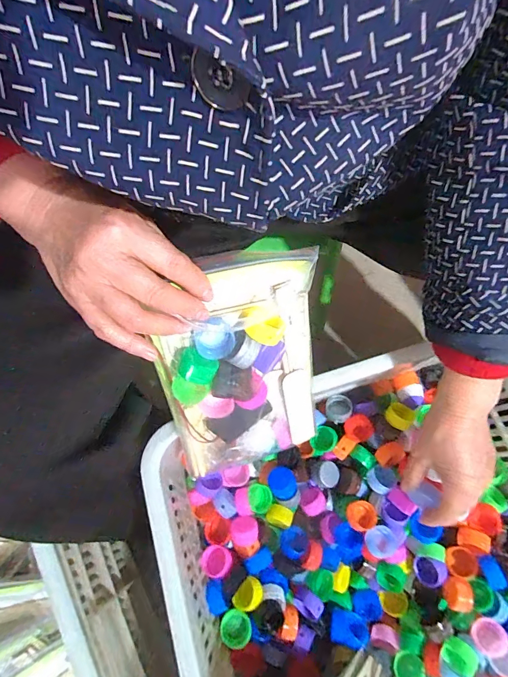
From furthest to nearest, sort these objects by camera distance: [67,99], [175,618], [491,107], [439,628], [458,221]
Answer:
[439,628], [175,618], [458,221], [491,107], [67,99]

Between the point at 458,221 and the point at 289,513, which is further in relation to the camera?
the point at 289,513

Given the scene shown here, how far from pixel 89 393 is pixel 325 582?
36.2 centimetres

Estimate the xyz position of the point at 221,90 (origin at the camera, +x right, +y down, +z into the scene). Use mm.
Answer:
(-13, -103, 157)

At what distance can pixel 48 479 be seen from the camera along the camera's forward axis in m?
0.310

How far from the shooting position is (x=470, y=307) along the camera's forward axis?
0.307 m

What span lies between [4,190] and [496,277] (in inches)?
14.37

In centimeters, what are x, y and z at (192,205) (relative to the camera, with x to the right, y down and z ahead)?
(-3.2, -6.8, 19.3)

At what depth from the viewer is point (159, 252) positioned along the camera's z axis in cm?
24.8

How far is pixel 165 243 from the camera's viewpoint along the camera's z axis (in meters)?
0.249

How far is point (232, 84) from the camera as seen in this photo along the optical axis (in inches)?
6.03

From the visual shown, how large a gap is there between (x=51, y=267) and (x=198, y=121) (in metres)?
0.156

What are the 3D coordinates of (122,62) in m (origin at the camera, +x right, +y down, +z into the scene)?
(-0.054, -0.113, 0.154)

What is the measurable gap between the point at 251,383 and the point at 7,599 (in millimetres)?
364

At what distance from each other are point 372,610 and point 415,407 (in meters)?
0.250

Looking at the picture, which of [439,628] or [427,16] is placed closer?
[427,16]

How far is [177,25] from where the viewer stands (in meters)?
0.129

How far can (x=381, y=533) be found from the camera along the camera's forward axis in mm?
438

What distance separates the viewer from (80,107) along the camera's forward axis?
6.44 inches

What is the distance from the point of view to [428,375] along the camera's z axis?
1.642 feet

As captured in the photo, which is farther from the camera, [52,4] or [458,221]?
[458,221]

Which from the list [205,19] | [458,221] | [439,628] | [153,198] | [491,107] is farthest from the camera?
[439,628]

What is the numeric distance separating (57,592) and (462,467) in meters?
0.389
